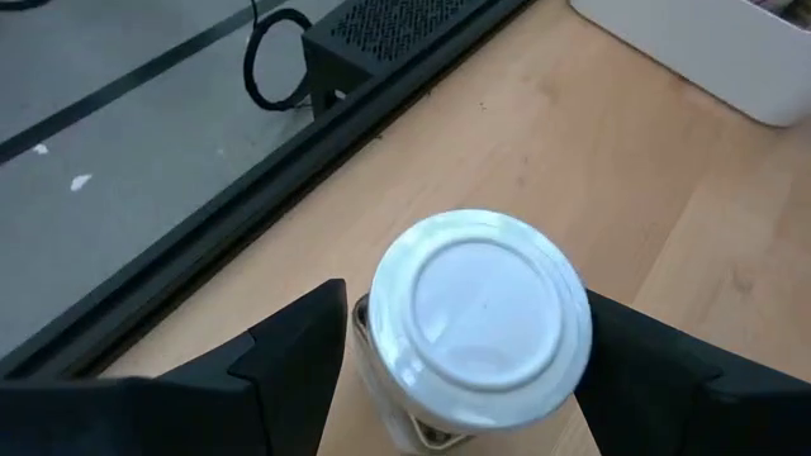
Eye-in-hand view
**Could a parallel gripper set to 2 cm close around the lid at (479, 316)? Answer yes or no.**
No.

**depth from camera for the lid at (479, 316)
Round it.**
Around 7 cm.

